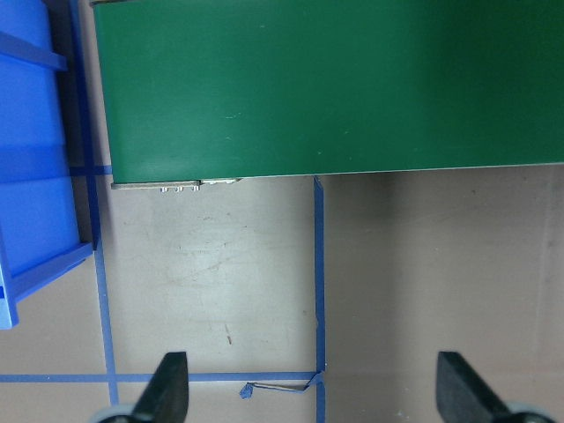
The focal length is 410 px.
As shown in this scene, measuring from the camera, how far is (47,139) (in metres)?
0.39

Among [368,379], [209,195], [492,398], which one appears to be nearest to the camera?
[492,398]

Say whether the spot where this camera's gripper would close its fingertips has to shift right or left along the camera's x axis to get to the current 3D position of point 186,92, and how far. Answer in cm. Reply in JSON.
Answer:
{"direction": "left", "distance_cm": 9.5}

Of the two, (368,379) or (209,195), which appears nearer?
(209,195)

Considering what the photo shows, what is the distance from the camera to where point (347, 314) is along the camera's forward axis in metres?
0.45

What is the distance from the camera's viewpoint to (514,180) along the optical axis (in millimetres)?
420

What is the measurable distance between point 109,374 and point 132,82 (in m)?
0.33

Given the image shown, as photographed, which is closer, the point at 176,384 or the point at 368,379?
the point at 176,384

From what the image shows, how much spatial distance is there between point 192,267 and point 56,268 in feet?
0.42

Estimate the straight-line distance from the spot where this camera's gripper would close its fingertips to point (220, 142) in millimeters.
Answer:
235

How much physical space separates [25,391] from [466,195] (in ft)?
1.78

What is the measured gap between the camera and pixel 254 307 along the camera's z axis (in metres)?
0.45

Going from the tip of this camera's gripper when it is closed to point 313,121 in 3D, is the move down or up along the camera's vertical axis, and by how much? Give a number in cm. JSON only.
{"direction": "up", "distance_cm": 13.6}

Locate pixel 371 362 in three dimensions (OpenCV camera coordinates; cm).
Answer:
(9.8, 16.8, 45.8)

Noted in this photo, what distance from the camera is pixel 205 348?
460 mm

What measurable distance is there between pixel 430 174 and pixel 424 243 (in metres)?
0.07

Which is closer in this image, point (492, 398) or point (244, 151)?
point (492, 398)

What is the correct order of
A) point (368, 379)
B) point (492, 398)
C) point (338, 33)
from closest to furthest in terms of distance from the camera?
1. point (492, 398)
2. point (338, 33)
3. point (368, 379)

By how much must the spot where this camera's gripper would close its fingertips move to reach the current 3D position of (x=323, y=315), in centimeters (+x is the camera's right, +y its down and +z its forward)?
(3.1, 5.5, 28.9)

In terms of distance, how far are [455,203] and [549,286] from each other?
0.462 feet

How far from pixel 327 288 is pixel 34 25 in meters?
0.38

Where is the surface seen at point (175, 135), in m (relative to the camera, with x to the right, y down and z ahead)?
(-0.093, -0.067, 0.352)

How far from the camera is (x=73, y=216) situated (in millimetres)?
426

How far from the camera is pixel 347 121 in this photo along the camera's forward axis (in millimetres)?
347

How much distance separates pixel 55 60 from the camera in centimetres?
38.4

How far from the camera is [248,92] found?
345 millimetres

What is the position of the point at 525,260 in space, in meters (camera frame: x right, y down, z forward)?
(0.257, 0.050, 0.434)
